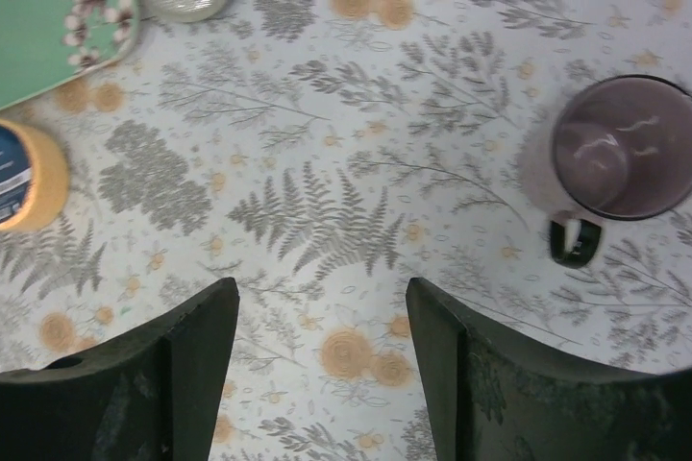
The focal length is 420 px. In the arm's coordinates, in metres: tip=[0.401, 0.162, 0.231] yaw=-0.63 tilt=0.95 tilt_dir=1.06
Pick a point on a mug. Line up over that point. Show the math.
Mug: at (618, 153)
Going straight down, the gripper lands at: (366, 273)
Error right in the picture ≈ 0.200 m
Error up in the picture ≈ 0.093 m
Picture right, in the arm's axes = (cos(yaw), sin(yaw)) = (cos(-0.63), sin(-0.63)) = (0.808, -0.589)
Picture up, in the arm's axes = (-sin(yaw), cos(yaw)) = (0.589, 0.808)
Move = error right × picture right + error up × picture up = 0.200 × (0.808, -0.589) + 0.093 × (0.589, 0.808) = (0.216, -0.043) m
New position = tip + move = (0.401, 0.162) + (0.216, -0.043) = (0.617, 0.119) m
Length of the move = √(0.216² + (-0.043)²) = 0.220 m
Lined up before moving (within 0.02 m)? 0.220 ≥ 0.02, so no
